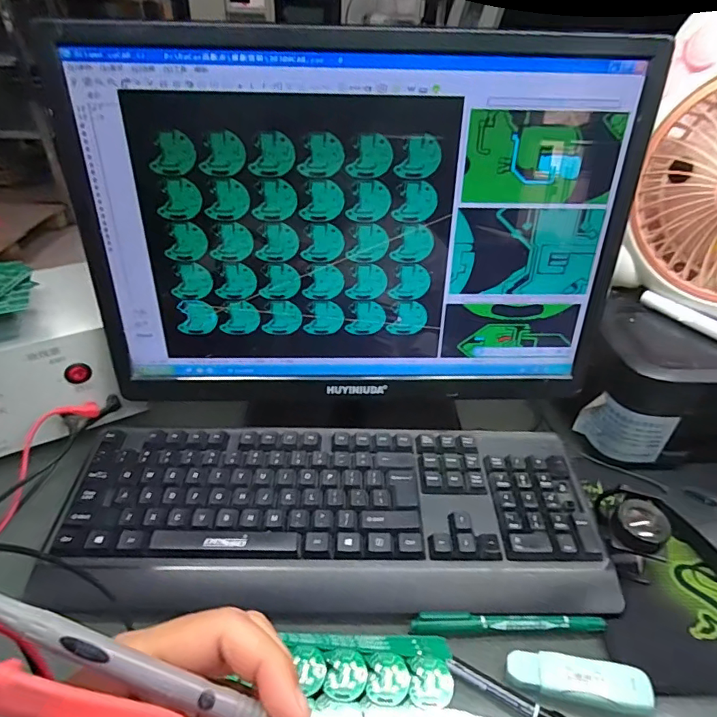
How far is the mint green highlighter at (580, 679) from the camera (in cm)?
31.2
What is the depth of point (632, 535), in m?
0.367
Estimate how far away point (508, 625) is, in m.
0.341
